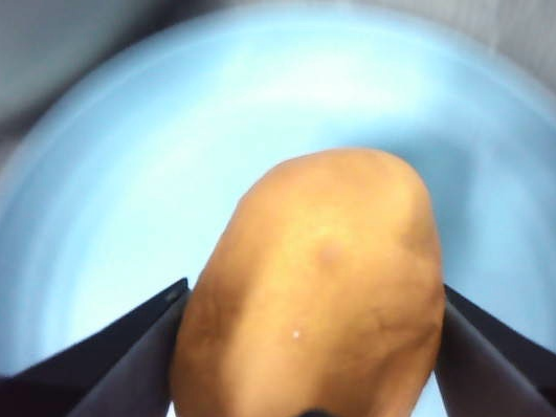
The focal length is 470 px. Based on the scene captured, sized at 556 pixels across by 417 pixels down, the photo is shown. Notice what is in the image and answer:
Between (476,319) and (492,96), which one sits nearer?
(476,319)

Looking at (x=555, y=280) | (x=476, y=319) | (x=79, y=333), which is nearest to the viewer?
(x=476, y=319)

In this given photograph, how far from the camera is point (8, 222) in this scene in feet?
0.516

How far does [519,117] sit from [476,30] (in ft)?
0.142

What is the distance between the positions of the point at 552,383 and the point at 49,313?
151 millimetres

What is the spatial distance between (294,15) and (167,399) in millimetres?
119

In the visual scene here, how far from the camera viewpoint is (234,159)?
16.9cm

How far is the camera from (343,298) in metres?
0.088

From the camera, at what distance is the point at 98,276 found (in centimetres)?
16.9

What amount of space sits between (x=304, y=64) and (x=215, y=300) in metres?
0.097

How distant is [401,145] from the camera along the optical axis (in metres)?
0.160

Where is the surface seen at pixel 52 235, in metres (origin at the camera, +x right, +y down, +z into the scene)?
(-0.076, 0.009, 0.166)

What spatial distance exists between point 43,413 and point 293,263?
0.045 metres

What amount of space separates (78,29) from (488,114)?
128 mm

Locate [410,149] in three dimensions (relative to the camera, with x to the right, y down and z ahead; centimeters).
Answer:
(4.6, -2.0, 15.9)

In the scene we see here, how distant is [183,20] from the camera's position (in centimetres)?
18.4

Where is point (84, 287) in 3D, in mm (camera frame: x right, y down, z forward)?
(-67, 27, 169)

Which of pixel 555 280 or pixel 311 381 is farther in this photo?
pixel 555 280

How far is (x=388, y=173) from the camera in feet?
0.340

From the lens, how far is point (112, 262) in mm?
169

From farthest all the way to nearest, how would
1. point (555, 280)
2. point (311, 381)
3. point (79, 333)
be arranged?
point (79, 333)
point (555, 280)
point (311, 381)

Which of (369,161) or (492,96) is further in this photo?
(492,96)

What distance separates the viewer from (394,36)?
149 millimetres
